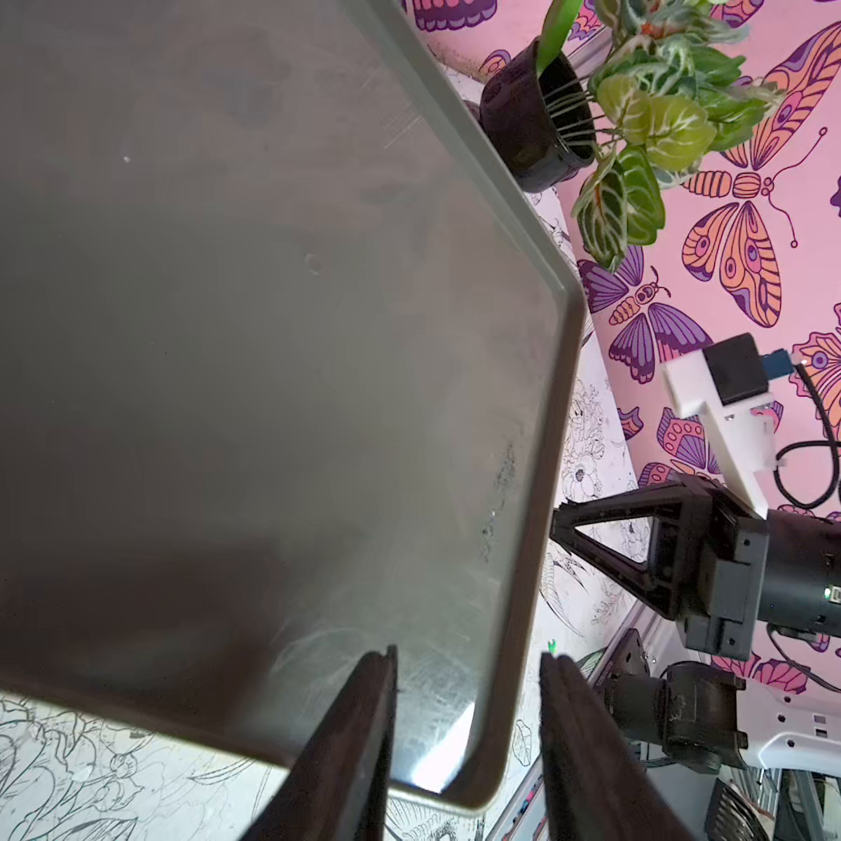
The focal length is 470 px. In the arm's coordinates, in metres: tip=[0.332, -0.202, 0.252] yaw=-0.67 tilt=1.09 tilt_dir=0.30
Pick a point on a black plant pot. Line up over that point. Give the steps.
Black plant pot: pixel (542, 159)
Spot straight below the gripper: (474, 678)
Offset right in the image ≈ 0.161 m
Offset up in the image ≈ 0.310 m
Image right, in the arm's axes = (cos(yaw), sin(yaw)) = (cos(-0.67), sin(-0.67)) = (0.784, -0.621)
Image up, in the arm's axes = (-sin(yaw), cos(yaw)) = (0.621, 0.784)
Move = offset right × image right + offset up × image up = 0.161 × (0.784, -0.621) + 0.310 × (0.621, 0.784) = (0.319, 0.143) m
Target = tip + move = (0.332, -0.202) + (0.319, 0.143) = (0.651, -0.059) m
Length of the move = √(0.319² + 0.143²) = 0.350 m
Lined up to begin with (within 0.02 m)? 0.350 ≥ 0.02, so no
